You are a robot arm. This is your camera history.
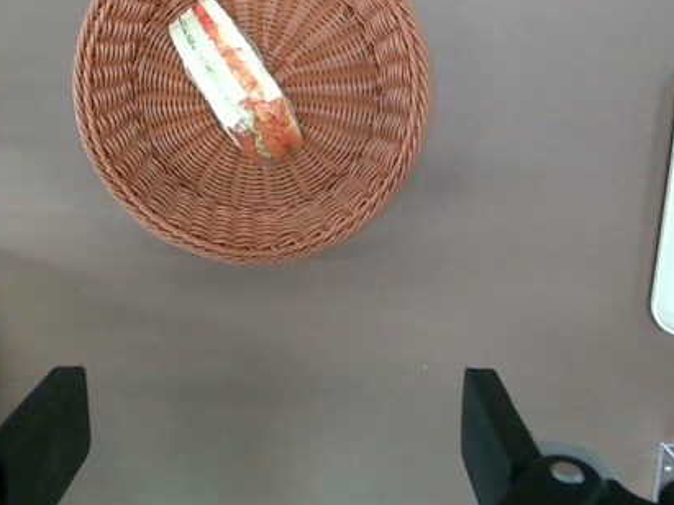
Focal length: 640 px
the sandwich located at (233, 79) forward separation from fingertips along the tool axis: 0.319 m.
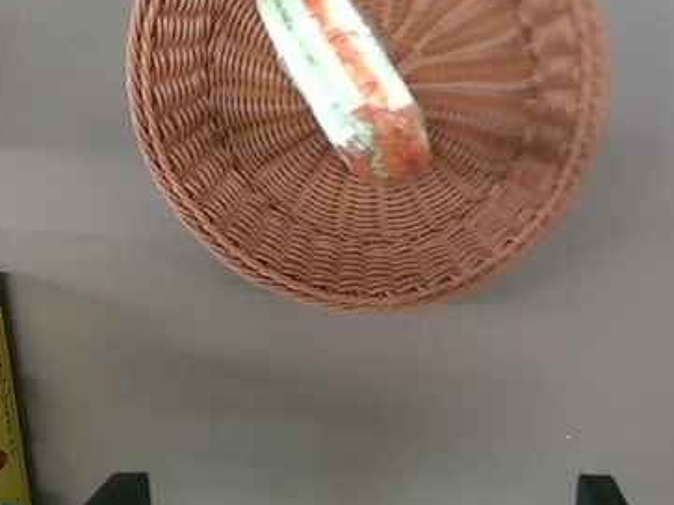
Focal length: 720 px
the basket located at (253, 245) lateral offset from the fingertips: Left: 0.100 m.
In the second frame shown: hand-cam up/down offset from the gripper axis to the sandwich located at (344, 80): Up: 0.107 m.
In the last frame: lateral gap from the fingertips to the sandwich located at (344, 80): Left: 0.028 m.
